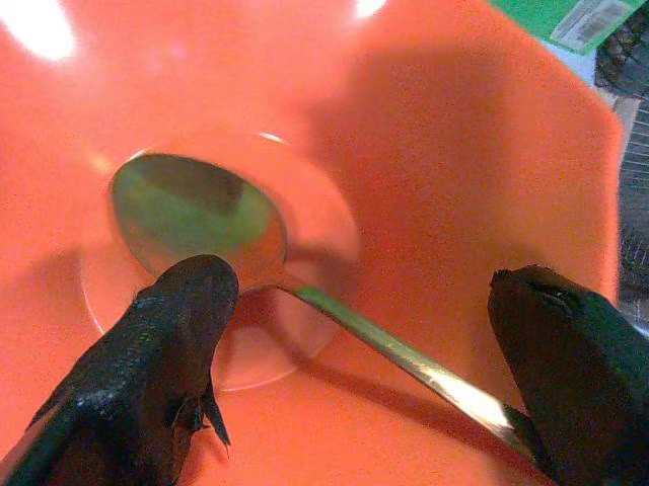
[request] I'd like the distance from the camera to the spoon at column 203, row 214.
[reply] 5.5 inches
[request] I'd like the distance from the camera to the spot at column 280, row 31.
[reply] 5.7 inches
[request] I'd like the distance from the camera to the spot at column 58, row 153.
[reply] 5.3 inches
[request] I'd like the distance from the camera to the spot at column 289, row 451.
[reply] 4.3 inches
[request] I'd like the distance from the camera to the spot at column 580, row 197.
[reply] 4.4 inches
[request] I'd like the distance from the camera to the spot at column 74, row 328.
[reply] 4.8 inches
